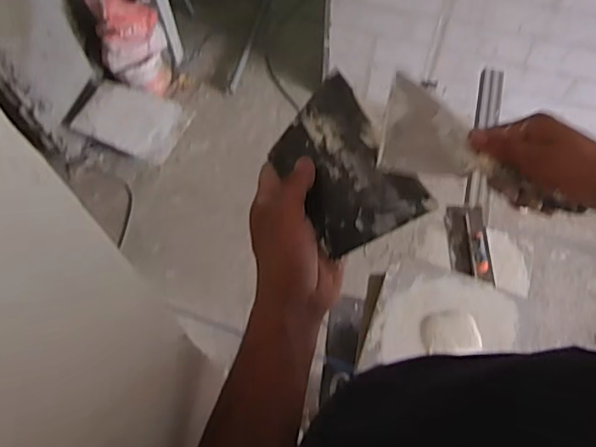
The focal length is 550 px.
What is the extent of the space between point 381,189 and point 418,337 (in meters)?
1.202

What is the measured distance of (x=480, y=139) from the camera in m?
0.450

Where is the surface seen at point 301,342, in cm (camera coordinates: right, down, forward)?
(0.6, 9.3, 44.6)

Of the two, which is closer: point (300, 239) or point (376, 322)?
point (300, 239)

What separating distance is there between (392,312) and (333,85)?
1.210 metres

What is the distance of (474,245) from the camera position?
1.616 m

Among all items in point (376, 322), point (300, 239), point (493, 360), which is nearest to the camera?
point (493, 360)

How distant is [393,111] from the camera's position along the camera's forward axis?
451 mm

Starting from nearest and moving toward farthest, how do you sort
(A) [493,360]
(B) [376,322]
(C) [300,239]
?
(A) [493,360] → (C) [300,239] → (B) [376,322]

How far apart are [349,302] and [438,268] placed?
0.474 metres

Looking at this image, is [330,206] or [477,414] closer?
[477,414]

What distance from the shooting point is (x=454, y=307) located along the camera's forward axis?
158.5 centimetres

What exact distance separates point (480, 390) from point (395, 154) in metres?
0.182

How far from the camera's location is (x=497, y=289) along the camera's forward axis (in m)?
1.609

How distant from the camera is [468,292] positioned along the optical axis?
1.601 m

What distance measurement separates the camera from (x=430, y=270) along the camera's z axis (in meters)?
1.657

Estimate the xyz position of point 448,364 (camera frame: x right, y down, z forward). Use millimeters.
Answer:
(112, 102, 401)

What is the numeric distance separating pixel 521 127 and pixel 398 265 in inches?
47.85

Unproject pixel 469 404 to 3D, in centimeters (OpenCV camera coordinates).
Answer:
(12.5, 12.8, 39.5)

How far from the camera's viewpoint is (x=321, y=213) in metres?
0.452

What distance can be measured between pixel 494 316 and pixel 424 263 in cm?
25.3

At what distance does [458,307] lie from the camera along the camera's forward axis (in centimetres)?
158.4
